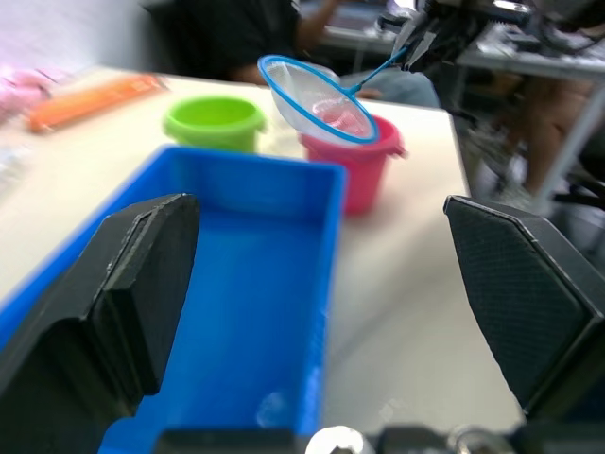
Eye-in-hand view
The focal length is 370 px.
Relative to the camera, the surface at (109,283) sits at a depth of 5.7 centimeters.
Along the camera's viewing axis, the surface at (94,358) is 5.8 centimeters out.
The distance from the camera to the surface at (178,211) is 7.8 centimeters.
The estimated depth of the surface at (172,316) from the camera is 7.7 centimeters.
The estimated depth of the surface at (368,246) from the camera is 39.2 centimeters.
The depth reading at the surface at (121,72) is 83.7 centimeters.
